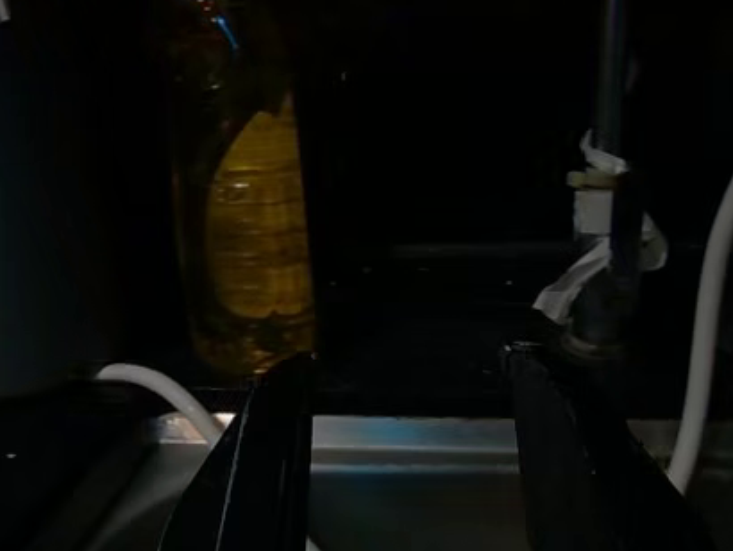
### Of the surface at 728,256 and the surface at 471,424, which has the smaller depth?
the surface at 728,256

### Find the distance between the surface at 583,306 and the camera.
0.402 m

### how far is it the surface at 75,496 to the surface at 583,306
0.284 m

### Tell me the distance from the viewpoint to the surface at 95,519.
0.367 m

### Camera distance of the surface at 236,65?
0.388 m

### Please report the distance between the lens and the surface at 254,154.
0.409 m

### How long would a straight line from the surface at 728,256 to the surface at 471,424 be?
0.158 m

### distance from camera to the surface at 75,496?
0.363 m

